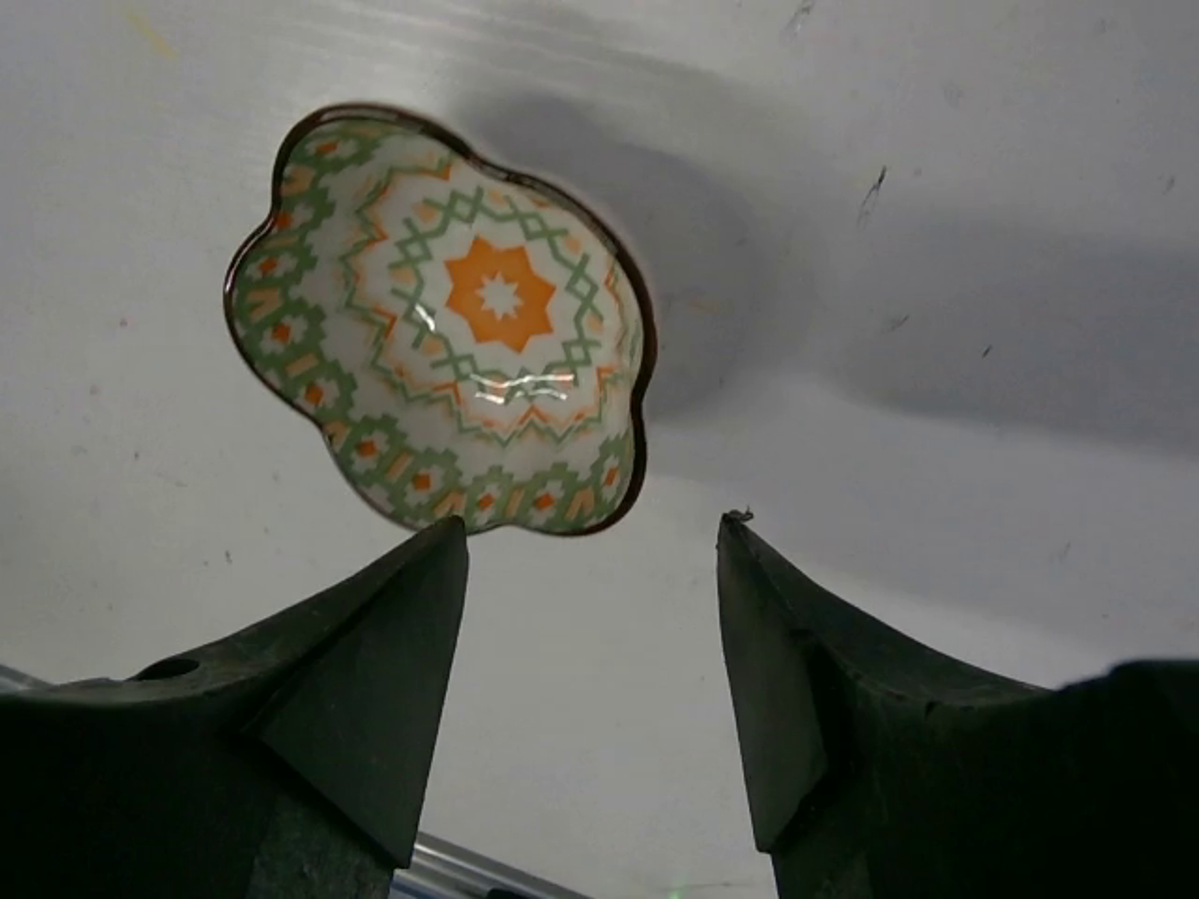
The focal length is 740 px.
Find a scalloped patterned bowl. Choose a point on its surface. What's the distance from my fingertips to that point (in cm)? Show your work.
Where the fingertips would meet: pixel (588, 537), depth ≈ 14.9 cm
Scalloped patterned bowl: pixel (426, 298), depth ≈ 18.6 cm
Ahead = object depth - fingertip depth = 18.6 - 14.9 = 3.7 cm
Right of the fingertips ≈ -4.2 cm
Down from the fingertips ≈ -5.6 cm
Total distance = sqrt(ahead^2 + right^2 + down^2) = sqrt(3.7^2 + (-4.2)^2 + (-5.6)^2) = 7.9 cm
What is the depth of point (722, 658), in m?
0.240
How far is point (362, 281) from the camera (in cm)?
18.1
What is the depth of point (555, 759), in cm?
30.7
